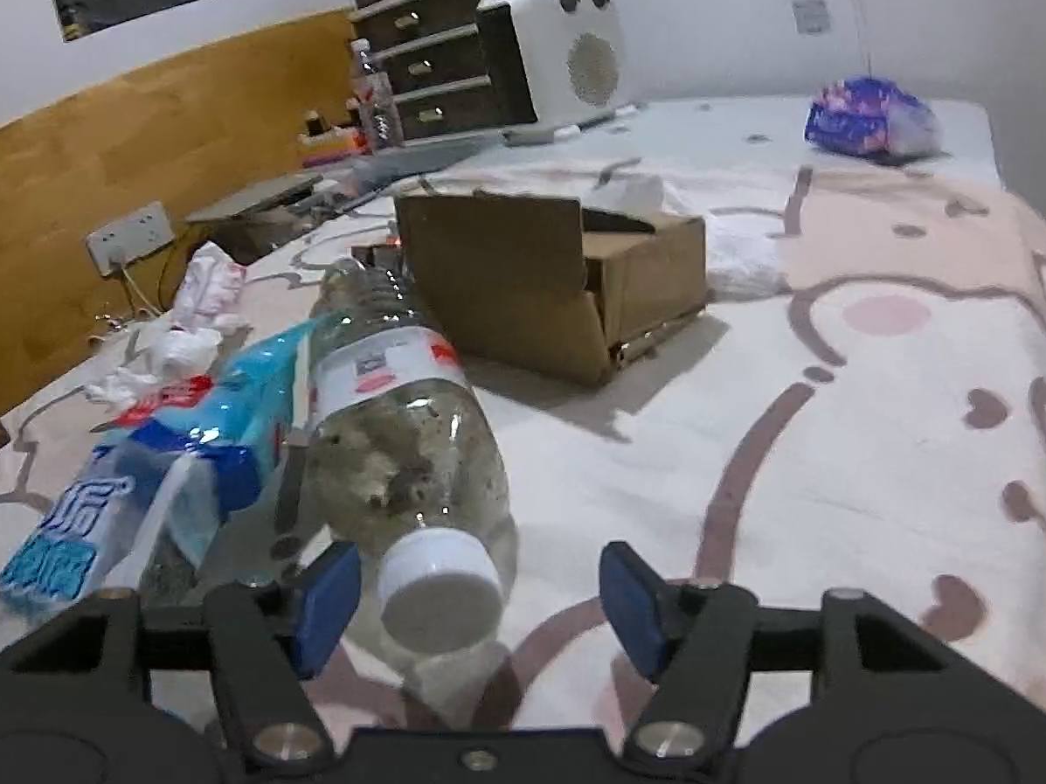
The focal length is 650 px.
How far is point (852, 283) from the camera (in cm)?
32.5
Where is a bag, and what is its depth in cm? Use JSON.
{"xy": [164, 461], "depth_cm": 20.6}
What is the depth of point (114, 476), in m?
0.202
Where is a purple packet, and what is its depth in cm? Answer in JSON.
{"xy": [867, 124], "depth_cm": 50.4}
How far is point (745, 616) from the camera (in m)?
0.083
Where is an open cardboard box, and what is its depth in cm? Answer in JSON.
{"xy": [539, 286], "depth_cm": 29.9}
